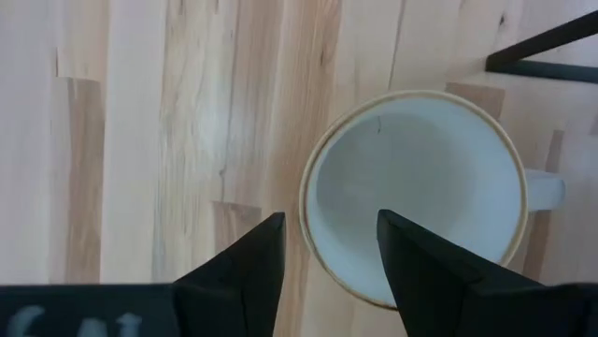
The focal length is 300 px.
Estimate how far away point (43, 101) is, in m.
0.239
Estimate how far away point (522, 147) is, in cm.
23.7
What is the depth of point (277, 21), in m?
0.229
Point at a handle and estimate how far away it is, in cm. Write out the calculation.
Pixel: (545, 183)
Edge pixels: (544, 172), (547, 209)
Span in the image = sqrt((547 - 544)^2 + (209 - 172)^2) = 37 px
True span: about 3.1 cm
Distance = focal length * true span / span in the image = 300 * 3.1 / 37 = 25.1 cm
